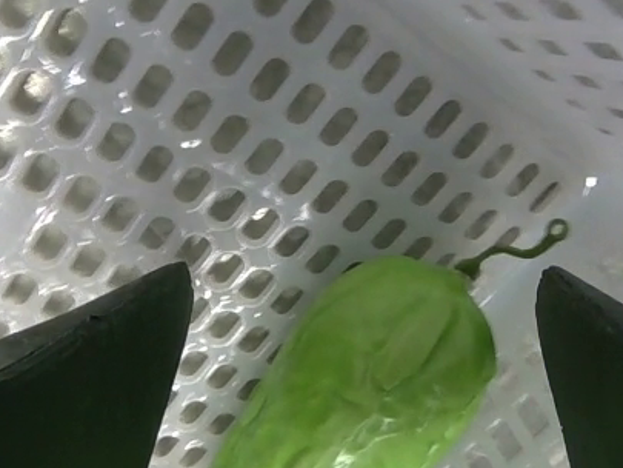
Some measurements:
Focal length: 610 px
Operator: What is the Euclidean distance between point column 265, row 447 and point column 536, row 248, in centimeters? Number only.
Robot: 8.6
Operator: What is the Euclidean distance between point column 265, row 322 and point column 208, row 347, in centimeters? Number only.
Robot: 1.7
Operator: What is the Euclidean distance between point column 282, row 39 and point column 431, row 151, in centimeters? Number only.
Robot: 4.4
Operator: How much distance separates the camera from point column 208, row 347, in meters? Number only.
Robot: 0.170
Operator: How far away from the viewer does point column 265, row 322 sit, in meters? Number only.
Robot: 0.167
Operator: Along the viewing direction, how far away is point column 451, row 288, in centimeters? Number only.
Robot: 13.6
